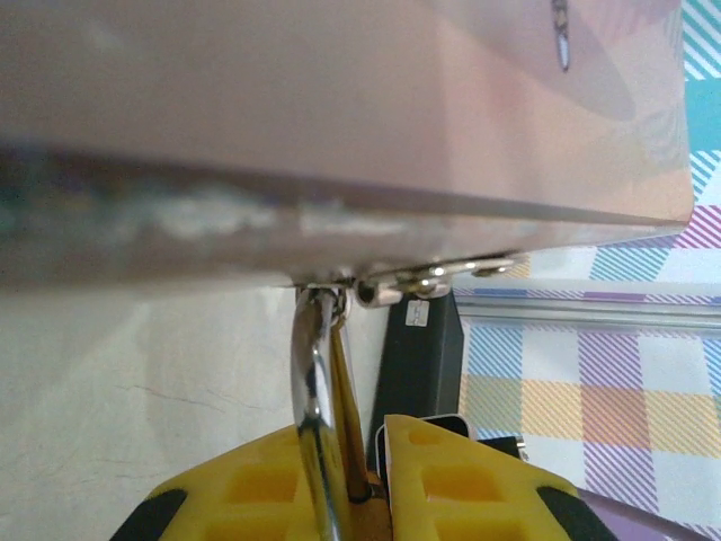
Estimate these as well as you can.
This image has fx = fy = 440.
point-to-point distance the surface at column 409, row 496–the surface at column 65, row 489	5.4 inches
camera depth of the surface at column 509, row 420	27.6 inches
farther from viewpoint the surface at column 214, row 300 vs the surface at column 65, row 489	The surface at column 214, row 300
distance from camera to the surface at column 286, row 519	2.2 inches
